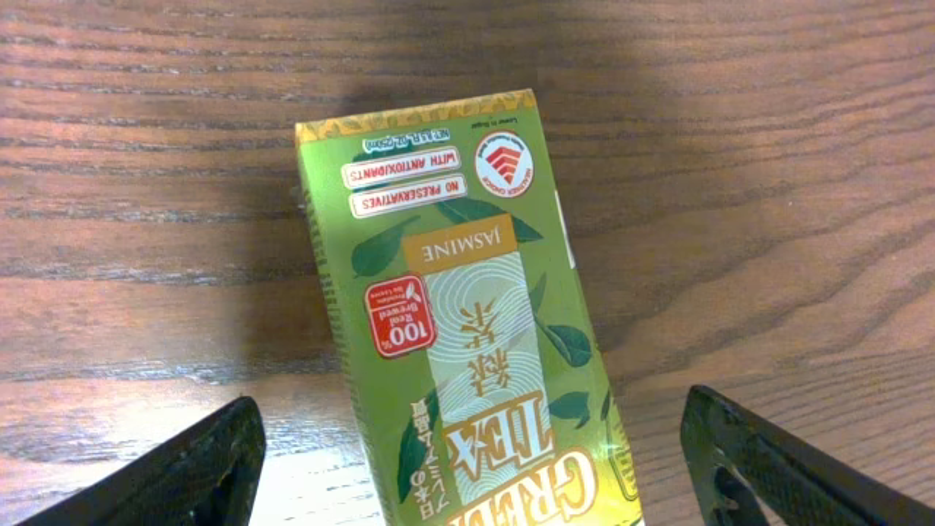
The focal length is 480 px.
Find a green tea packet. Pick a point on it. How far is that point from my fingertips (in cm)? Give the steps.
Where the fingertips would meet: pixel (462, 435), depth ≈ 9.5 cm
Green tea packet: pixel (498, 447), depth ≈ 10.2 cm
Ahead = object depth - fingertip depth = 10.2 - 9.5 = 0.7 cm
Right of the fingertips ≈ 0.8 cm
Down from the fingertips ≈ 0.5 cm
Total distance = sqrt(ahead^2 + right^2 + down^2) = sqrt(0.7^2 + 0.8^2 + 0.5^2) = 1.2 cm
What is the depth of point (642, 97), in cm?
16.0
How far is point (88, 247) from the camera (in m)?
0.118
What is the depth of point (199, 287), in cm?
12.4
